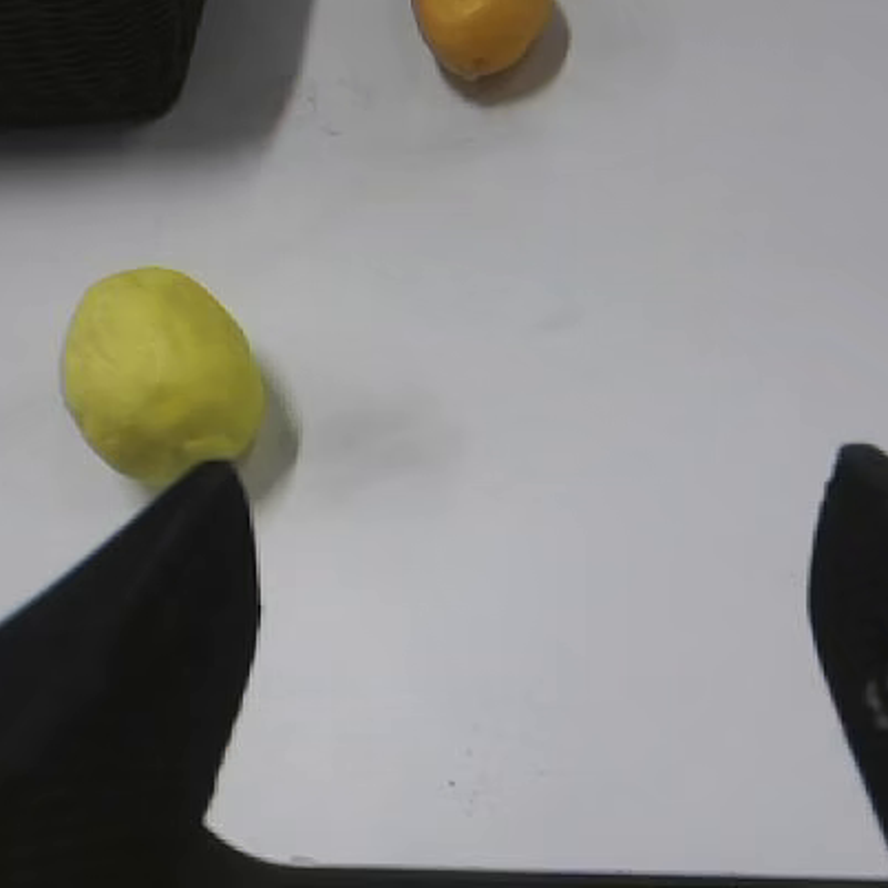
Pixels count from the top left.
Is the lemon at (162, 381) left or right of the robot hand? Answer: Left.
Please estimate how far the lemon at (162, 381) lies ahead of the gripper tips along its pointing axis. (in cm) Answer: 19.8 cm.
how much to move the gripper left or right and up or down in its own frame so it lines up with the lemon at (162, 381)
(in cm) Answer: 11.1 cm left; 8.2 cm down.
